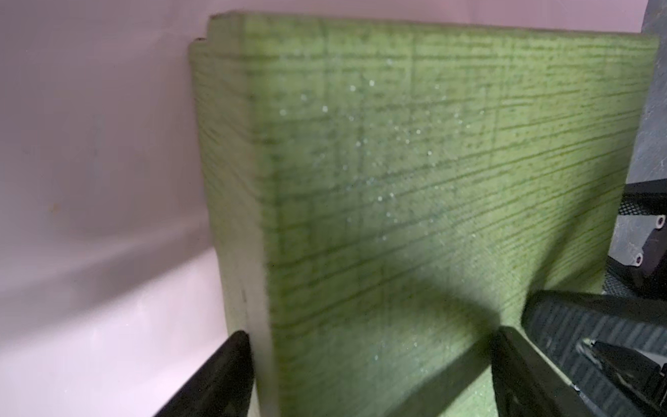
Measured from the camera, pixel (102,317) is 5 inches away.
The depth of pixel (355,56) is 2 inches.
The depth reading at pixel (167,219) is 5 inches.
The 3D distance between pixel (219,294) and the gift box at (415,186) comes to 4 inches.
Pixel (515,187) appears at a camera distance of 3 inches.
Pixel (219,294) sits 5 inches from the camera.
